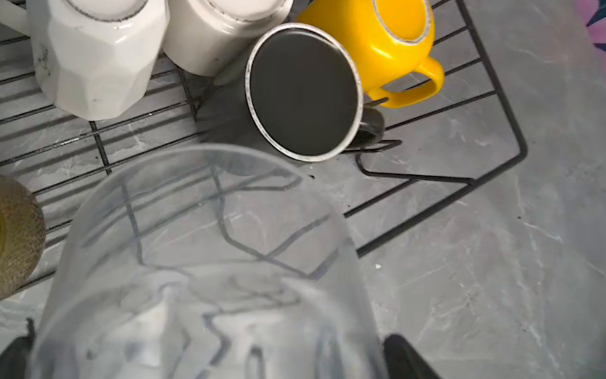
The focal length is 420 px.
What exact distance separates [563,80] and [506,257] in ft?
0.80

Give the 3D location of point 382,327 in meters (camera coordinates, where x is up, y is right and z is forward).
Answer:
(-0.112, 0.064, 0.415)

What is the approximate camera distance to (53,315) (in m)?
0.07

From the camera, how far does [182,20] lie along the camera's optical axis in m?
0.25

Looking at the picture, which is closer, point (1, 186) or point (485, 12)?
point (1, 186)

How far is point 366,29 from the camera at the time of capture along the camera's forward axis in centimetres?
27.4

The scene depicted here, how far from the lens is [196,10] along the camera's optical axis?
232 mm

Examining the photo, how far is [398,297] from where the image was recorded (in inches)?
16.84

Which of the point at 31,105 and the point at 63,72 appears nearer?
the point at 63,72

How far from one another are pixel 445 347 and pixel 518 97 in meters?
0.29

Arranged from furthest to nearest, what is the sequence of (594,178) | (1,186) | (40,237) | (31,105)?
(594,178) > (31,105) > (40,237) > (1,186)

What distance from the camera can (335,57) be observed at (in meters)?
0.26

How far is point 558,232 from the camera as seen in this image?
0.55m

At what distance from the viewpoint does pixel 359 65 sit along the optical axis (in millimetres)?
290

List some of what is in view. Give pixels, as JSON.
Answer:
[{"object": "clear glass", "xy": [202, 295]}]

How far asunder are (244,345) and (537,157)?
0.56 metres

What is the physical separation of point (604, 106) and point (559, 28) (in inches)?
4.39

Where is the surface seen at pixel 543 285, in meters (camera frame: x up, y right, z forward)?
(-0.090, 0.246, 0.529)
